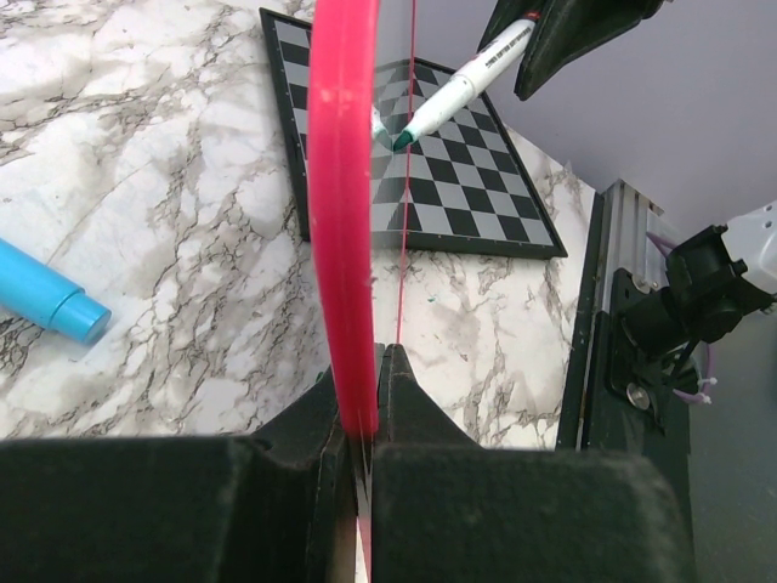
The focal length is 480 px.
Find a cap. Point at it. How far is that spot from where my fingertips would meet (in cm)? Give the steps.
Where the fingertips would meet: at (371, 357), depth: about 14.9 cm
Cap: at (79, 318), depth: about 27.6 cm
Ahead = object depth - fingertip depth = 27.6 - 14.9 = 12.7 cm
Right of the fingertips: about -17.6 cm
Down from the fingertips: about -0.6 cm
Distance = sqrt(ahead^2 + right^2 + down^2) = sqrt(12.7^2 + (-17.6)^2 + (-0.6)^2) = 21.7 cm
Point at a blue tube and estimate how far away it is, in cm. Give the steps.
Location: (33, 290)
Edges: (31, 319), (58, 274)
Span in the image = sqrt((58 - 31)^2 + (319 - 274)^2) = 52 px
True span: about 3.0 cm
Distance = focal length * true span / span in the image = 480 * 3.0 / 52 = 27.7 cm
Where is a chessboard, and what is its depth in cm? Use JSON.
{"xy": [474, 201], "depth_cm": 52.0}
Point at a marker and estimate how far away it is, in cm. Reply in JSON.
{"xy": [503, 51], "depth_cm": 15.2}
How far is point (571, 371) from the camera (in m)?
0.480
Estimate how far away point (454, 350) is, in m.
0.424
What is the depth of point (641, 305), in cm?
53.1
